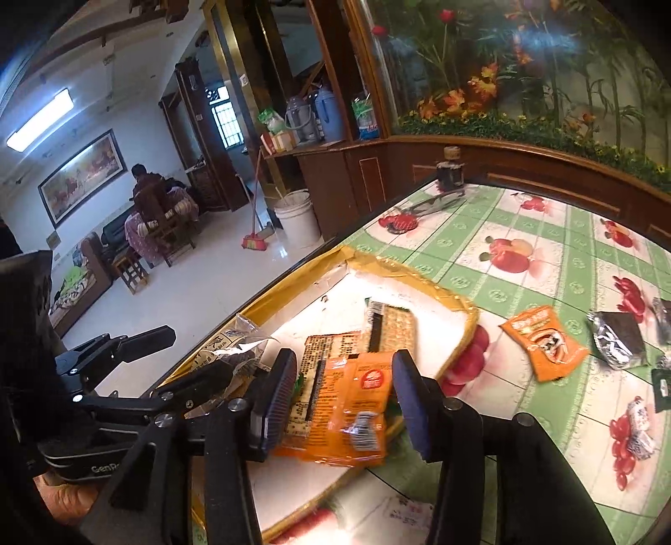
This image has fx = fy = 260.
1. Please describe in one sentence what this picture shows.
A black gripper is positioned over a tray of packaged snacks on a table with a fruit-patterned covering, while a person sits in the room beyond.
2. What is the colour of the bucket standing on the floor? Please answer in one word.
White
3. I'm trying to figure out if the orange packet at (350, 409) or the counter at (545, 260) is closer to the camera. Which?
The orange packet is closest.
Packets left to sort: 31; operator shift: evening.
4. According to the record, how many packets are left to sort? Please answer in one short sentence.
There are 31 packets left to sort.
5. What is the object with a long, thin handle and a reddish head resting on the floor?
It is a broom.
